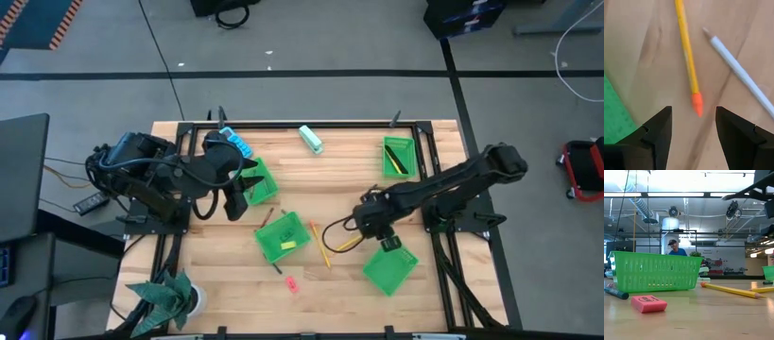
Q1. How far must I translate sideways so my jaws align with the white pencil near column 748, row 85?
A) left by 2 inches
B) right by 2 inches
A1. B

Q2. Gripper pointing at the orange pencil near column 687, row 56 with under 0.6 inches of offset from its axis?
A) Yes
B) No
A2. B

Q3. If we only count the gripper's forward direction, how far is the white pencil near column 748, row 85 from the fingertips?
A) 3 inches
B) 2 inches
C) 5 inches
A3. B

